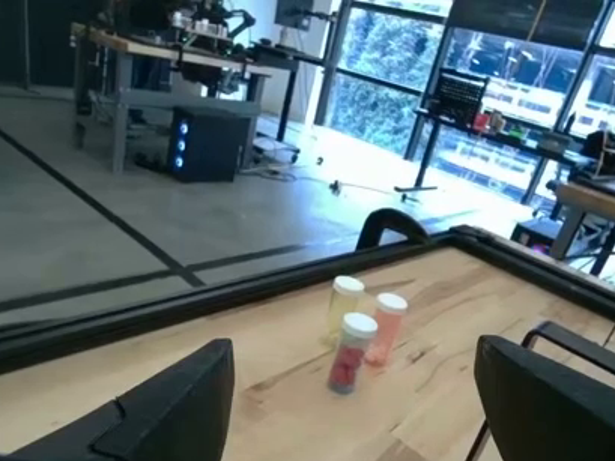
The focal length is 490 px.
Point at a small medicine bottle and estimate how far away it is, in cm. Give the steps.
Position in the image: (390, 302)
Endpoints: (380, 365), (393, 294)
Size in the image = sqrt((393 - 380)^2 + (365 - 294)^2) = 72 px
Real size ≈ 6.4 cm
Distance from the camera = focal length * real size / size in the image = 490 * 6.4 / 72 = 43.6 cm
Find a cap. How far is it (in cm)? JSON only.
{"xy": [360, 325], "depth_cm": 36.8}
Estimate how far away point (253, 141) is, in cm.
366.8
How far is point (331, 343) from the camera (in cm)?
44.6
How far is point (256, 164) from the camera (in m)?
3.885
